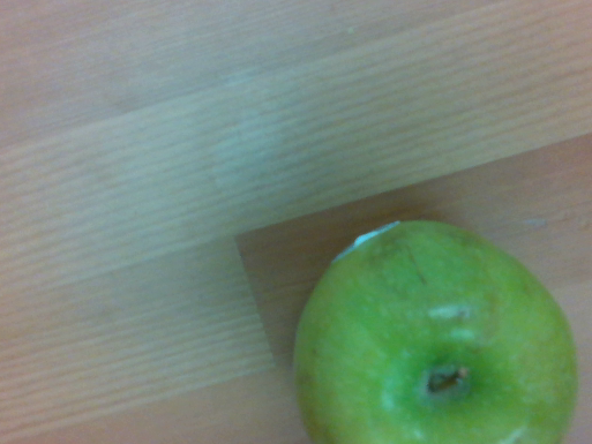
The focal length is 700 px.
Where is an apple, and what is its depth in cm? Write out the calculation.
Pixel: (435, 362)
Opposite edges: (293, 362), (576, 362)
Size in the image = 576 - 293 = 283 px
Actual size ≈ 6.4 cm
Distance = focal length · actual size / size in the image = 700 · 6.4 / 283 = 15.8 cm
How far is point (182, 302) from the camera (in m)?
0.20
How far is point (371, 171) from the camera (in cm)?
19.1
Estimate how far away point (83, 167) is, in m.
0.19
